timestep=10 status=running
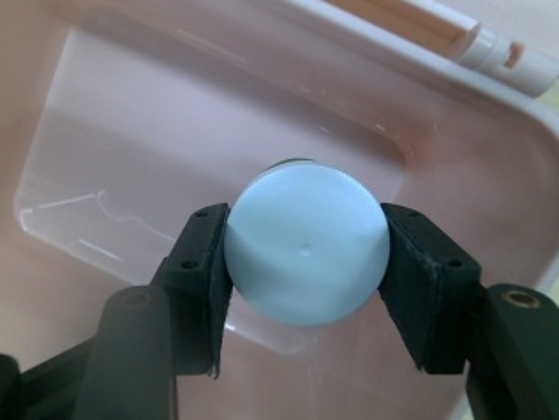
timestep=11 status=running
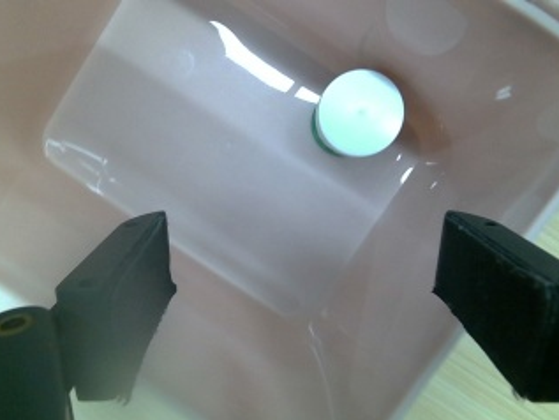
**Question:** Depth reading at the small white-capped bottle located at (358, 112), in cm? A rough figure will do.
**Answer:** It's about 18 cm away.

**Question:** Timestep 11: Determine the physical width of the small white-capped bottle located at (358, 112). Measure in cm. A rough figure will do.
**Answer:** I'd put it at 4 cm.

